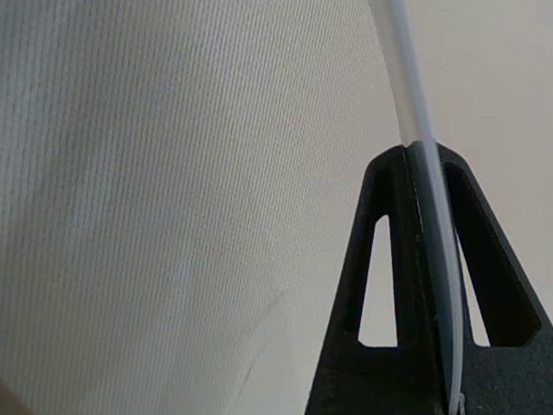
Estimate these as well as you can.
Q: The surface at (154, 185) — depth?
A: About 0.209 metres.
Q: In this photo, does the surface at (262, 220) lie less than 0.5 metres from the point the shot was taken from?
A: yes
